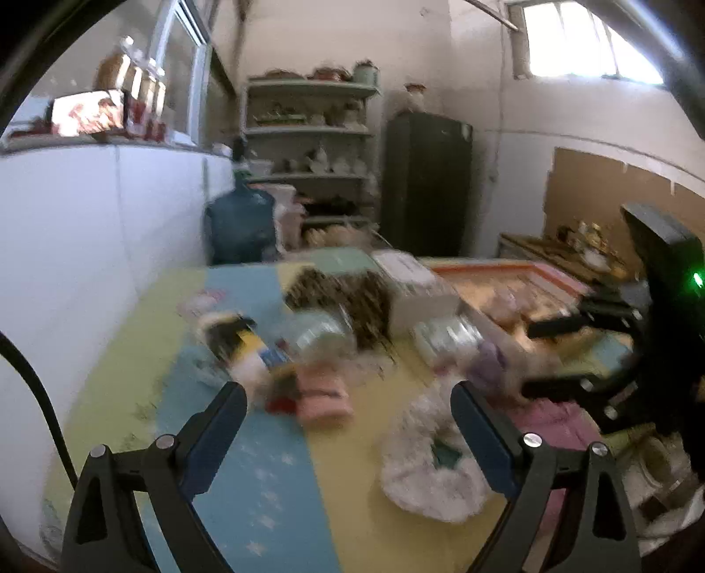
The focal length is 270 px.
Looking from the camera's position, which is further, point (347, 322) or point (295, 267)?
point (295, 267)

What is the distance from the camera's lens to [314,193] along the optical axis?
2058mm

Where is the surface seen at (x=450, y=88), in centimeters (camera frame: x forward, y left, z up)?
(187.6, -99.4, 216.1)

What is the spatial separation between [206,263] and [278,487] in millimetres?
890

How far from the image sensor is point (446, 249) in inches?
83.81

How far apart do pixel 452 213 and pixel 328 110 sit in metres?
1.331

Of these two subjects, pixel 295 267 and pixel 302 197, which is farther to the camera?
pixel 302 197

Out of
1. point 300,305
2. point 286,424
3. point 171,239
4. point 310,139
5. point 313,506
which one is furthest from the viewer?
point 310,139

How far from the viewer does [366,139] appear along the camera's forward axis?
1911mm

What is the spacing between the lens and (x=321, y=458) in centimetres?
16.7

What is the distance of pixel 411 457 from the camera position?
0.156 m

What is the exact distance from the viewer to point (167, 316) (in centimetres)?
31.3

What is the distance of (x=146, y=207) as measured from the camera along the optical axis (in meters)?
0.382

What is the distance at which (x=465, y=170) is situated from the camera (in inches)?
70.40

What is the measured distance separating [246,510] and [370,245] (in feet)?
3.777

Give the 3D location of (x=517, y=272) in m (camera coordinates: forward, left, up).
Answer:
(0.473, -0.342, 0.073)

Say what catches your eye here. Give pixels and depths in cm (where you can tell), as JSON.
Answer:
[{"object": "pink folded cloth", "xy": [324, 397], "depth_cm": 19.7}, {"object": "dark fridge", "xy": [425, 183], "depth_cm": 180.9}, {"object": "white wall", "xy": [88, 229]}]

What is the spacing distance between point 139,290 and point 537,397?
0.548 metres
